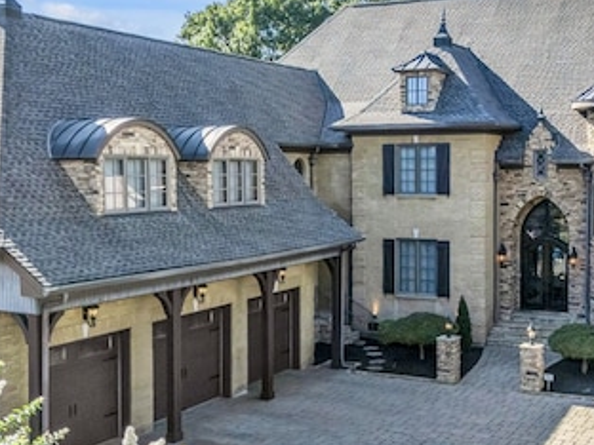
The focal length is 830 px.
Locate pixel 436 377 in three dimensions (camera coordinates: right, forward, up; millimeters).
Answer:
(3233, 18963, -3578)

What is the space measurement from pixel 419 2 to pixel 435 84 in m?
6.82

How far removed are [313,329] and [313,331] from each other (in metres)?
0.05

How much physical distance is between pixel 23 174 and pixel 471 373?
11019mm

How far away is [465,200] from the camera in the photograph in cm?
2221

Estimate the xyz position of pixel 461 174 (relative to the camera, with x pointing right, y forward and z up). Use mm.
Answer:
(4480, 22248, 1319)

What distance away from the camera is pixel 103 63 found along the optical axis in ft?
59.8

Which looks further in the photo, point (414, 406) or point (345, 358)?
point (345, 358)

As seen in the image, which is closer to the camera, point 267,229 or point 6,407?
point 6,407

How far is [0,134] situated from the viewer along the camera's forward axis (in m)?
14.5

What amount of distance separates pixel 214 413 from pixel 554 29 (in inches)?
618

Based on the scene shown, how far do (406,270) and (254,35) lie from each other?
85.2 ft

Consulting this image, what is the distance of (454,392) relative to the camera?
58.9 ft

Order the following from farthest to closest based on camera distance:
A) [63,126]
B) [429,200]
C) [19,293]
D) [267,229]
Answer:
[429,200] → [267,229] → [63,126] → [19,293]

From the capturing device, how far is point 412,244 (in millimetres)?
23189

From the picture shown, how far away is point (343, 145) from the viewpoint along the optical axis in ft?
79.6

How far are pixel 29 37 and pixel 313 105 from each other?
1069 cm

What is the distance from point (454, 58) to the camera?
23.9m

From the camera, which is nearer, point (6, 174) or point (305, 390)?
point (6, 174)

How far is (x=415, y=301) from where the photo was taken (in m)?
23.0

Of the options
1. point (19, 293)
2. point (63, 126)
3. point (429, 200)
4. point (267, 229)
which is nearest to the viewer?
point (19, 293)

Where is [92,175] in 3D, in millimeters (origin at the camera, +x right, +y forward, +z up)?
(-3526, 14861, 813)

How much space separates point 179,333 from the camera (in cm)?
1522
